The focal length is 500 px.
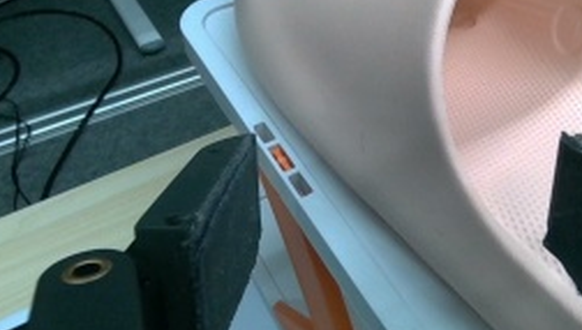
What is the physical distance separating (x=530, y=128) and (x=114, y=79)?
1.427 meters

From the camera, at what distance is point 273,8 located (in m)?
0.176

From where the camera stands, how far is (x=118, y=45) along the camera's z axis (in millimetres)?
1535

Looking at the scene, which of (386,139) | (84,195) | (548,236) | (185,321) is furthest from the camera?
(84,195)

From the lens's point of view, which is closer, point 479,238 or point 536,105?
point 479,238

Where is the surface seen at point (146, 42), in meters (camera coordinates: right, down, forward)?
(-0.409, -0.354, 1.494)

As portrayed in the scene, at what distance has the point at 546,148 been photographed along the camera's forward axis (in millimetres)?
143

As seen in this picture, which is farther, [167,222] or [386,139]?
[386,139]

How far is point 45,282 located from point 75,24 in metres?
1.705

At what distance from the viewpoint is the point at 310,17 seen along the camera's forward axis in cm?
15.9

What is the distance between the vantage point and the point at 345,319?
0.622ft

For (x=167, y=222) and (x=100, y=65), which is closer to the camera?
(x=167, y=222)

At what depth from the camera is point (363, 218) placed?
15.7 centimetres

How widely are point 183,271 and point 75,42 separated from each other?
1.633 metres

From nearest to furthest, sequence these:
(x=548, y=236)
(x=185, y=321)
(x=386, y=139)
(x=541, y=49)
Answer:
(x=185, y=321), (x=548, y=236), (x=386, y=139), (x=541, y=49)

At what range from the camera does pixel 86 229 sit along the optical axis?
0.388 m

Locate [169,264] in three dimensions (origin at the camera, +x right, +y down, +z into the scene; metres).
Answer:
(-0.016, 0.014, 0.073)

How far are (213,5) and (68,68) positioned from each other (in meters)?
1.389

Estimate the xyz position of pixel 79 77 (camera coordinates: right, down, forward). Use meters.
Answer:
(-0.573, -0.243, 1.456)

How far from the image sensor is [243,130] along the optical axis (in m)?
0.190

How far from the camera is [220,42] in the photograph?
0.216 metres

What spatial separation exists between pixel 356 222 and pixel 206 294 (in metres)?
0.087

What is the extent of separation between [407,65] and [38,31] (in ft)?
5.525
